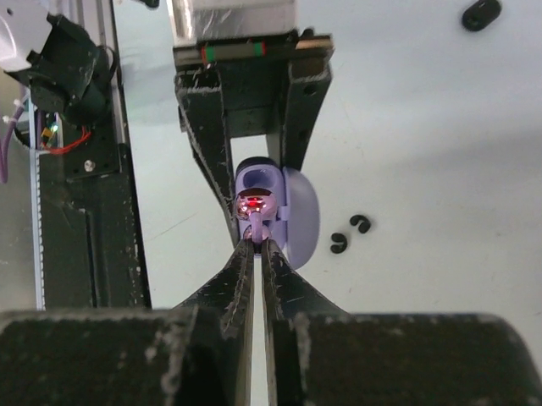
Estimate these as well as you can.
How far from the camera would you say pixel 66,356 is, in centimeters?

I'd say 3.1 centimeters.

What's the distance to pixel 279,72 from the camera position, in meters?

Somewhere near 0.181 meters.

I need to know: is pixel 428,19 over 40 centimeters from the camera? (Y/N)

Y

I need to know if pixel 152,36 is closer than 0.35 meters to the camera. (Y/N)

N

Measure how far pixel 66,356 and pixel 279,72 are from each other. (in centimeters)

Estimated: 17.1 centimeters.

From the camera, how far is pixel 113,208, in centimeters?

46.9 centimeters.

